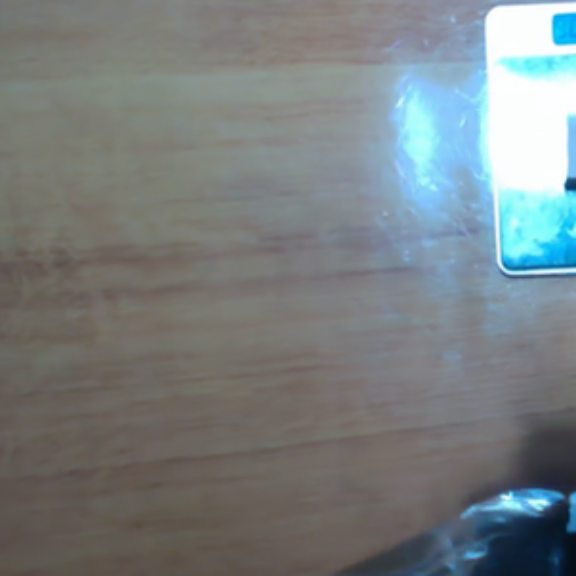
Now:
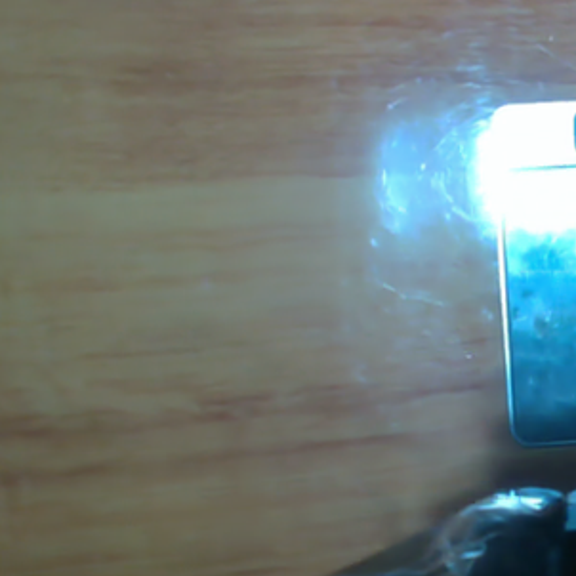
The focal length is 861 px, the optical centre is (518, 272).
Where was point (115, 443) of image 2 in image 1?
[193, 268]
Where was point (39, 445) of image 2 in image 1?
[135, 268]
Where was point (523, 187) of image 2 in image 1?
[510, 72]
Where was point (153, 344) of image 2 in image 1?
[223, 192]
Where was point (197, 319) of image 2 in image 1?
[256, 174]
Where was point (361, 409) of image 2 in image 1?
[382, 246]
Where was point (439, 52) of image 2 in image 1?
out of view
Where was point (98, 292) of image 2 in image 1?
[180, 152]
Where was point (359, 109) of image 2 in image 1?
[383, 11]
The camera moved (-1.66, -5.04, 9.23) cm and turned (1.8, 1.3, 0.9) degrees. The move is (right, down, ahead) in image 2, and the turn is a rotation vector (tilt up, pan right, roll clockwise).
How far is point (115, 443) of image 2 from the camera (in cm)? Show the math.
Same point in image 1: (193, 268)
Lens distortion: small
Without the rotation = (193, 268) rotated by (-1.8, -1.3, -0.9) degrees = (171, 300)
Shift in y = 300 − 443 = -143 px
Pixels from centre = 300 − 272 = 28 px
Depth = (focal length × move down − pixels from centre × move ahead) / shift = (861 × (-5.04) − 28 × 9.23) / (-143) = (-4339.44 − 258.44) / (-143) = -4597.88 / (-143) = 32.2 cm
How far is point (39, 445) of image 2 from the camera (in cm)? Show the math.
Same point in image 1: (135, 268)
Lens distortion: small
Without the rotation = (135, 268) rotated by (-1.8, -1.3, -0.9) degrees = (111, 301)
Shift in y = 301 − 445 = -144 px
Pixels from centre = 301 − 272 = 29 px
Depth = (focal length × move down − pixels from centre × move ahead) / shift = (861 × (-5.04) − 29 × 9.23) / (-144) = (-4339.44 − 267.67) / (-144) = -4607.11 / (-144) = 32.0 cm
